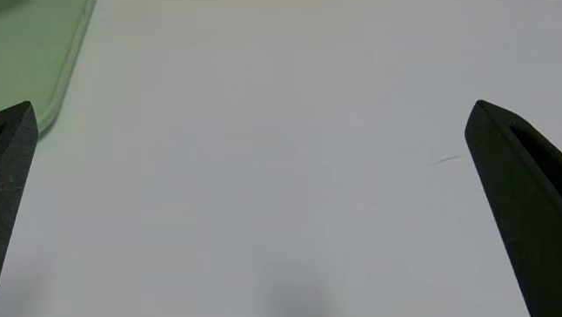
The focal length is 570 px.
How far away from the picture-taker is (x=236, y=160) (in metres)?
0.265

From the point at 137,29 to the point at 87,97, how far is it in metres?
0.070

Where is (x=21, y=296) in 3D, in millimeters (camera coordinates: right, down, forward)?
(-96, 51, 199)

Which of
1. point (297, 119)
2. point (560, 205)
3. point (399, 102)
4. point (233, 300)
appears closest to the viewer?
point (560, 205)

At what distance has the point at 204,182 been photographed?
0.826ft

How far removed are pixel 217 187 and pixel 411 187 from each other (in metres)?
0.088

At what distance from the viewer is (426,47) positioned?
1.163 ft

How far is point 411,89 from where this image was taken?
1.059ft

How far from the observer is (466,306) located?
8.88 inches

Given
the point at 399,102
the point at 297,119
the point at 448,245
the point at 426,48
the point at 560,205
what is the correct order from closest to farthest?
the point at 560,205 → the point at 448,245 → the point at 297,119 → the point at 399,102 → the point at 426,48

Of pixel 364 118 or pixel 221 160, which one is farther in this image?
pixel 364 118

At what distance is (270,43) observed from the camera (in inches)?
13.35

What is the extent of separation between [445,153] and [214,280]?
0.444ft

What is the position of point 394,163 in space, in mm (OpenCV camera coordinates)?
(52, 2, 277)

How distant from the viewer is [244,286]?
8.54 inches

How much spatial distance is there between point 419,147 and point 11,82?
211 mm

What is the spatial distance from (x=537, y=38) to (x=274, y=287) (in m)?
0.259

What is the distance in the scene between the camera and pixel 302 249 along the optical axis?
233mm

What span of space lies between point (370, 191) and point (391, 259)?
0.037m

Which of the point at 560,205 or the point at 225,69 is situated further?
the point at 225,69

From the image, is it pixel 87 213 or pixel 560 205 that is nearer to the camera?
pixel 560 205

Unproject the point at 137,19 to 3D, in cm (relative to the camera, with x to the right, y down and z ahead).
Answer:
(-9.0, -8.7, 34.2)

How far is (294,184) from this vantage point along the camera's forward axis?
259 millimetres
